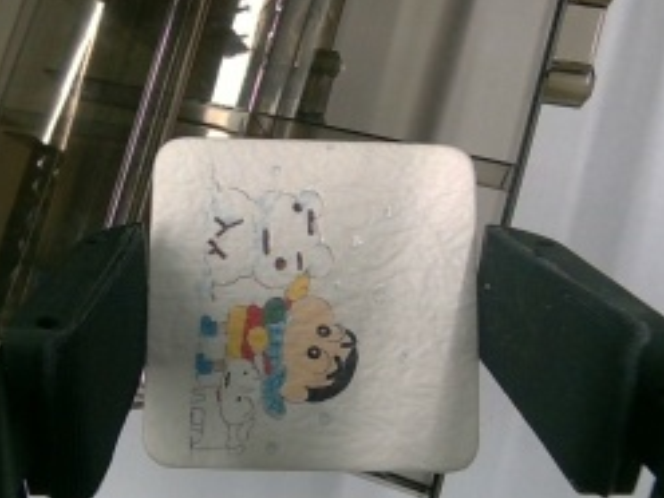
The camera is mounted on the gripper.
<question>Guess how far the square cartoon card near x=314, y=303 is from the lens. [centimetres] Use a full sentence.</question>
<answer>The square cartoon card near x=314, y=303 has a depth from the camera of 10.0 centimetres.</answer>
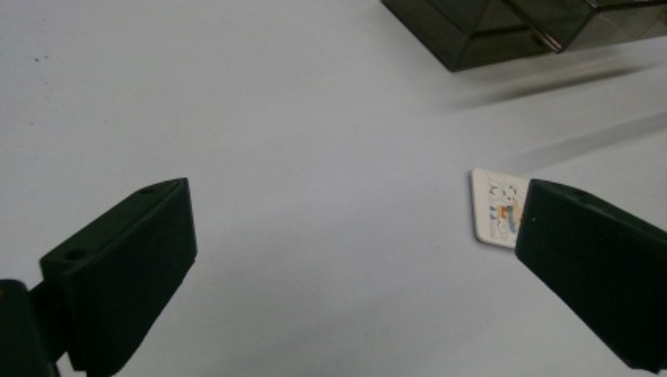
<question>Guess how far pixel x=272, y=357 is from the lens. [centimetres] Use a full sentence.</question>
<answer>Pixel x=272, y=357 has a depth from the camera of 15.2 centimetres.</answer>
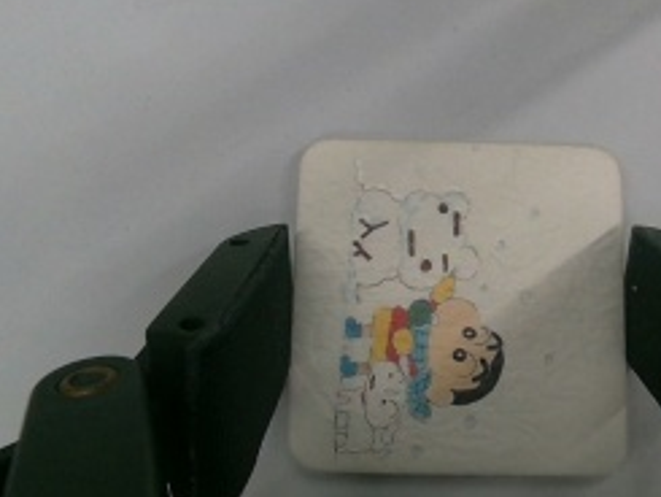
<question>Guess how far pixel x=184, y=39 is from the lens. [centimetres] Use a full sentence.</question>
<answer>Pixel x=184, y=39 has a depth from the camera of 11.8 centimetres.</answer>
